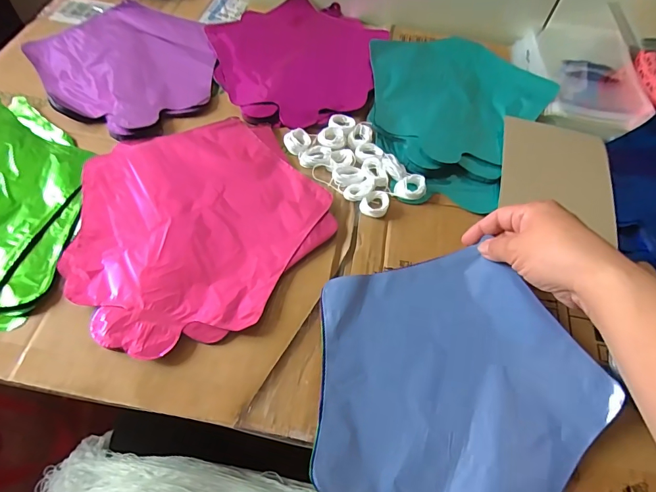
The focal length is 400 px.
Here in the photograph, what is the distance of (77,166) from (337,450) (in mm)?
369

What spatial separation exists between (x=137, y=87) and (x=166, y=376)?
0.35 metres

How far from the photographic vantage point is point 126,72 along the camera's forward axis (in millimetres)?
497

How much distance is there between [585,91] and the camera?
61.0cm

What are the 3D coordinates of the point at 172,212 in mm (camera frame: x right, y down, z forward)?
(-149, -32, 385)

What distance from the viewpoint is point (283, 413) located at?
31.4 cm

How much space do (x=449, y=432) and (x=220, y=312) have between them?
20.6cm

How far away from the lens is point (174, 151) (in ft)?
1.41

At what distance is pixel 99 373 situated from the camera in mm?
316

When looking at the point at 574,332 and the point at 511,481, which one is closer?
the point at 511,481

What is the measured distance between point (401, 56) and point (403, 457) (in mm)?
487

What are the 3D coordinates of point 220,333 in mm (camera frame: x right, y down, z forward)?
(-89, 72, 331)

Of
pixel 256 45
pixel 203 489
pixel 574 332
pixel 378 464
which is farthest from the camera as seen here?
pixel 256 45

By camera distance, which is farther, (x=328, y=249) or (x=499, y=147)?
(x=499, y=147)

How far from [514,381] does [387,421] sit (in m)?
0.11

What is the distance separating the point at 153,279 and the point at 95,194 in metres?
0.12

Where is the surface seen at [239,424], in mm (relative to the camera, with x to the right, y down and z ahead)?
(-67, 136, 305)

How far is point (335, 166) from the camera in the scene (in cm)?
43.0

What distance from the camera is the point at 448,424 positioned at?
314 millimetres

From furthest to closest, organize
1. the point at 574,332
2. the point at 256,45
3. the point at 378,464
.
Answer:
the point at 256,45 > the point at 574,332 > the point at 378,464

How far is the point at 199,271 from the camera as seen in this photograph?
0.36 metres

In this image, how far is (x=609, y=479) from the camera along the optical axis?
0.31 meters

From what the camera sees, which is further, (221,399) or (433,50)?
(433,50)
